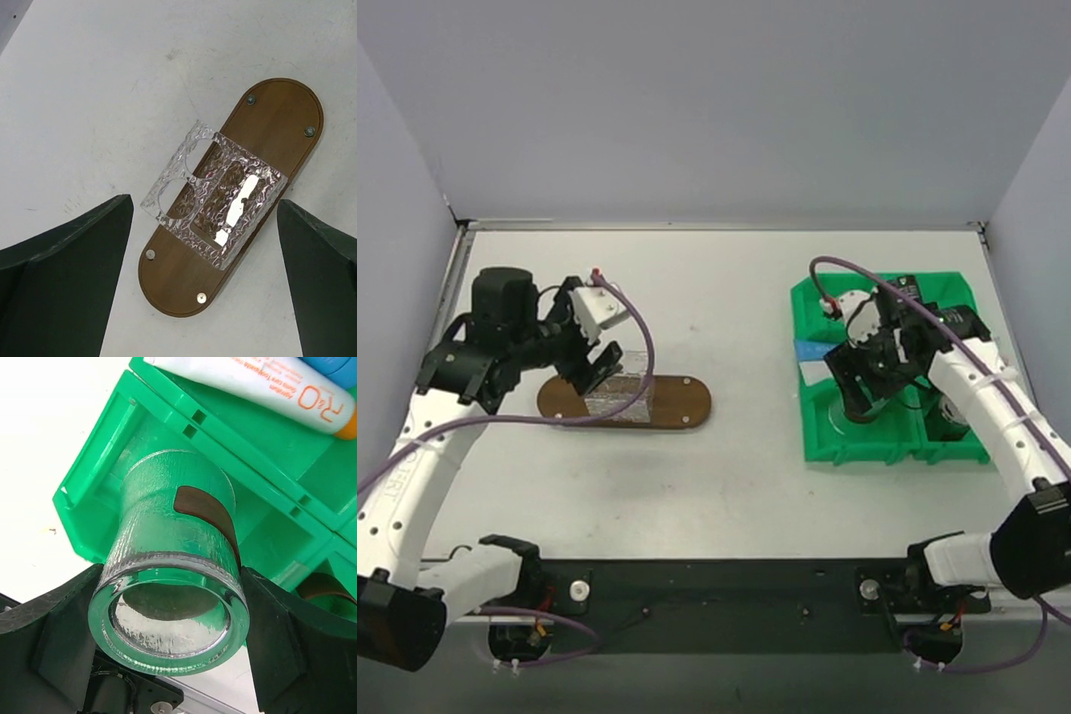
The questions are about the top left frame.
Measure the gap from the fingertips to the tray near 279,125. ~23.2 cm
